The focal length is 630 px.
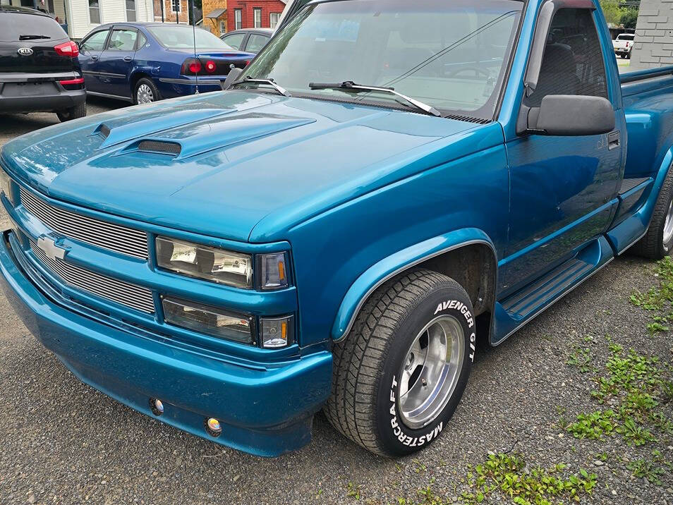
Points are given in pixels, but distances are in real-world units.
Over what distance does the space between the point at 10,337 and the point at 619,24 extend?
77.7 metres

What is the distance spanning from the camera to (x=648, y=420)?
296 centimetres

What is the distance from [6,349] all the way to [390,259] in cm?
239

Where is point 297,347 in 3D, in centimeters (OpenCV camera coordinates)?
(-13, 30, 205)

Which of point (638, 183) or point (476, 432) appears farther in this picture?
point (638, 183)

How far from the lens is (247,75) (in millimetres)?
3727

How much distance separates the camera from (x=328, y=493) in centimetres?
251

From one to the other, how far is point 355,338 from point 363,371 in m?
0.12

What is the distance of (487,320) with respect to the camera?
3700 millimetres

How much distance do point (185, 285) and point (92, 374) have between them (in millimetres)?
679

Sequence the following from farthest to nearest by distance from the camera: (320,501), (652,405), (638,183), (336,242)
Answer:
(638,183) → (652,405) → (320,501) → (336,242)

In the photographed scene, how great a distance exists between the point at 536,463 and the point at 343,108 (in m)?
1.78

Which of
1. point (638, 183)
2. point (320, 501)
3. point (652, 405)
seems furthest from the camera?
point (638, 183)

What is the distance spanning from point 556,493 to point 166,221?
5.92 ft

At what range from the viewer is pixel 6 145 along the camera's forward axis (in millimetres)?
3141

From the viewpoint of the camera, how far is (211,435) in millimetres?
2201

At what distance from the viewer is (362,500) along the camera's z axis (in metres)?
2.47

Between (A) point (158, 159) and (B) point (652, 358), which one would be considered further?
(B) point (652, 358)

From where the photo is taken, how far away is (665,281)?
15.1ft

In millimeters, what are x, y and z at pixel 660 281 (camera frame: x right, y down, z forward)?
(2387, 209, 4625)

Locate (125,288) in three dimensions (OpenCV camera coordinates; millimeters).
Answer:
(-728, 124, 2196)

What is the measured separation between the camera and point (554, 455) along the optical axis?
271cm

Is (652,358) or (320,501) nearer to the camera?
(320,501)
